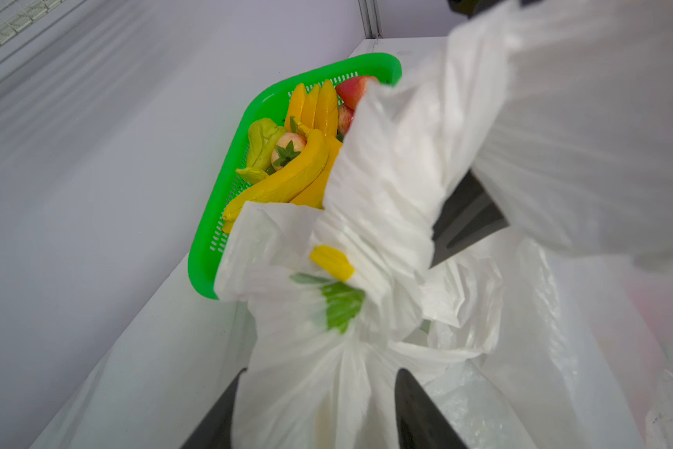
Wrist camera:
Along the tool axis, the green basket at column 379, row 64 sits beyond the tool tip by 16.1 in.
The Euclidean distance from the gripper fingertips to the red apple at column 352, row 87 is 16.3 in.
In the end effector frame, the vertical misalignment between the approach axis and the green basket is 4.7 in up.
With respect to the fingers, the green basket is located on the right.
